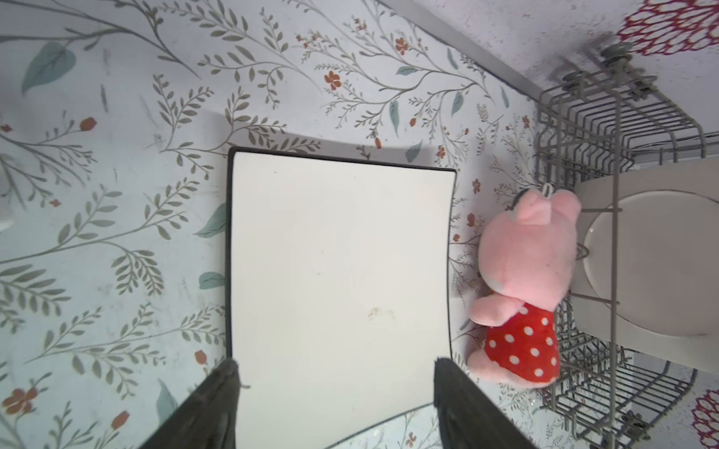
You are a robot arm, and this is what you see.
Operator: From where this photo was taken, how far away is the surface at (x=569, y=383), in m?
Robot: 0.488 m.
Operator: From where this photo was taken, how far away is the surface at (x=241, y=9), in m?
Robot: 0.192 m.
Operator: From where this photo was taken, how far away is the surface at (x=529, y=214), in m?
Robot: 0.288 m.
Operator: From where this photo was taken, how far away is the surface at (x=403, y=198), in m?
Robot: 0.263 m.
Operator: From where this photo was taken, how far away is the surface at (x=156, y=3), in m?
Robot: 0.163 m.
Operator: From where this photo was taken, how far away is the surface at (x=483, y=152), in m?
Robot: 0.355 m.
